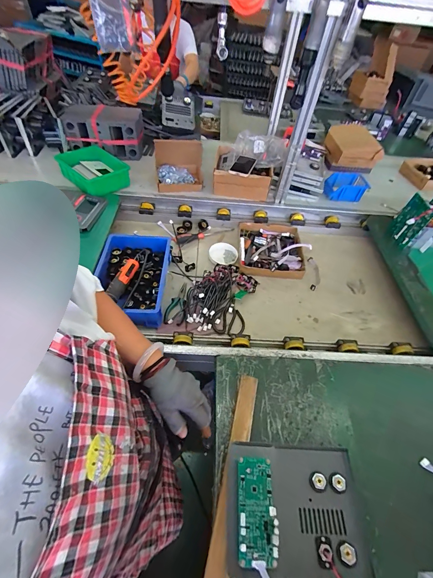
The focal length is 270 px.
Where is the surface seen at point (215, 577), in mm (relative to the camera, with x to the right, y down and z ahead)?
(-2, 424, 395)

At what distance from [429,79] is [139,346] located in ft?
8.943

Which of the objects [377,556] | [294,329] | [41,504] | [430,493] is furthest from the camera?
[294,329]

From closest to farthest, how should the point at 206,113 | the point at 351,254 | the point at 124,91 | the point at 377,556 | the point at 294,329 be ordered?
1. the point at 377,556
2. the point at 294,329
3. the point at 351,254
4. the point at 124,91
5. the point at 206,113

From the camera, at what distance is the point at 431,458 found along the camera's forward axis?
545 mm

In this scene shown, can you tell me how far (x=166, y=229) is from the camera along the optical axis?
1035 mm

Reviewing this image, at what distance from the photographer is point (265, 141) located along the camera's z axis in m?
1.103

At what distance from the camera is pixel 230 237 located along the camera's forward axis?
1.017 meters

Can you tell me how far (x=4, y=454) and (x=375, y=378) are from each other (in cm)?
70.9

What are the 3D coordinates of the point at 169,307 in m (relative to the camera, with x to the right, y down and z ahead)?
(-0.140, 0.055, 0.804)

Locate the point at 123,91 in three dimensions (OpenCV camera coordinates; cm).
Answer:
(-41.3, -87.6, 119.2)

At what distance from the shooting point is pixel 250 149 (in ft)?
3.628

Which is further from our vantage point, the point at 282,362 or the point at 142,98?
the point at 142,98

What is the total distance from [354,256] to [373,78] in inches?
60.85

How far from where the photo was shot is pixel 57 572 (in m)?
0.188

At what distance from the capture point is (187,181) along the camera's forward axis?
108.0 cm

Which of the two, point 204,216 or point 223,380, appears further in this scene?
point 204,216

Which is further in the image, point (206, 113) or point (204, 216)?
point (206, 113)

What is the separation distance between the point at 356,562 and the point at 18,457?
20.95 inches

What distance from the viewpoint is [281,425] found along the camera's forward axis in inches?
21.99

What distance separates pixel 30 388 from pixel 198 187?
0.975 m

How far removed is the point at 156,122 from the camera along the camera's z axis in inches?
50.12

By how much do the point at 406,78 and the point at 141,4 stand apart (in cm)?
198.9
